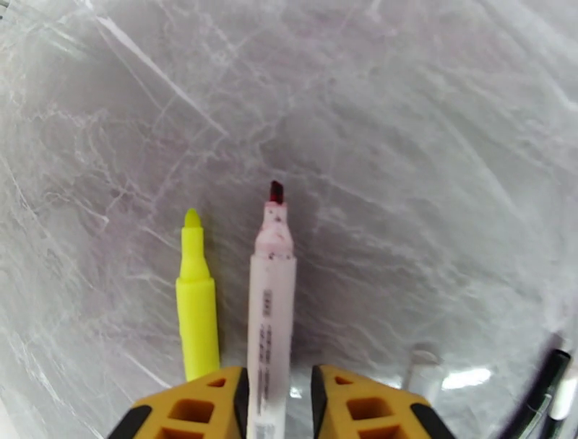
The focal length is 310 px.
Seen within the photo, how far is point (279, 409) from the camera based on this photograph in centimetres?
10.1

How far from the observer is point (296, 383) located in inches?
4.42

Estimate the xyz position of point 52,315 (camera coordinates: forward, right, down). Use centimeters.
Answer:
(13.5, -13.9, 5.4)

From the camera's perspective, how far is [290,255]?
99mm

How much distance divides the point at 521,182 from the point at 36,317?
0.276 metres

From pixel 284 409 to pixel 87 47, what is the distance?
0.700 feet

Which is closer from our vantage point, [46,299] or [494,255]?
[494,255]

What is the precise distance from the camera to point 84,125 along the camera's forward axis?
123 mm

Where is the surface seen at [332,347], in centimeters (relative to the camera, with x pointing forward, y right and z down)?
(10.9, 2.0, 4.6)

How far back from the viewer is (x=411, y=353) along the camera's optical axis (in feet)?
0.342

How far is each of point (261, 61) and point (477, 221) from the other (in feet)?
0.347

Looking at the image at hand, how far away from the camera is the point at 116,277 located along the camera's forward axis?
12.3cm

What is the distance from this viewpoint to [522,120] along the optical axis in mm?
91

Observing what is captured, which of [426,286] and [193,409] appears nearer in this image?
[193,409]

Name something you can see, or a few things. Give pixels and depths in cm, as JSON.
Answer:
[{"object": "grey worktop", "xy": [434, 180], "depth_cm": 10.0}, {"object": "white pen", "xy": [270, 310], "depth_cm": 9.7}, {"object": "yellow pen", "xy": [196, 317], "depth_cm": 10.4}]

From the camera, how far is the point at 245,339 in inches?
4.51

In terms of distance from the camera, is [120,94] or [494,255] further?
[120,94]

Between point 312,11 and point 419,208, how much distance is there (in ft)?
0.303
